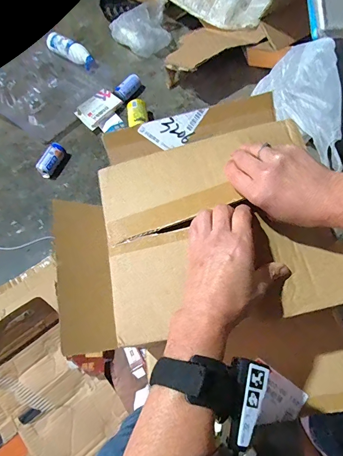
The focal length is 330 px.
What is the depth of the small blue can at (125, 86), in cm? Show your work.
Edges: (117, 97), (139, 77)
Actual span ≈ 10.4 cm
Span in pixels = √((139 - 117)² + (97 - 77)²) = 30 px
Distance from the camera = focal length · actual span / span in pixels = 330 · 10.4 / 30 = 114.4 cm
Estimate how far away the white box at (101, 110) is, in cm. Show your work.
Edges: (82, 122), (113, 93)
Actual span ≈ 14.5 cm
Span in pixels = √((113 - 82)² + (122 - 93)²) = 42 px
Distance from the camera = focal length · actual span / span in pixels = 330 · 14.5 / 42 = 113.9 cm
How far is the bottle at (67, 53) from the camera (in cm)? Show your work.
Edges: (46, 38), (96, 63)
Actual span ≈ 21.7 cm
Span in pixels = √((96 - 46)² + (63 - 38)²) = 56 px
Distance from the camera = focal length · actual span / span in pixels = 330 · 21.7 / 56 = 127.9 cm
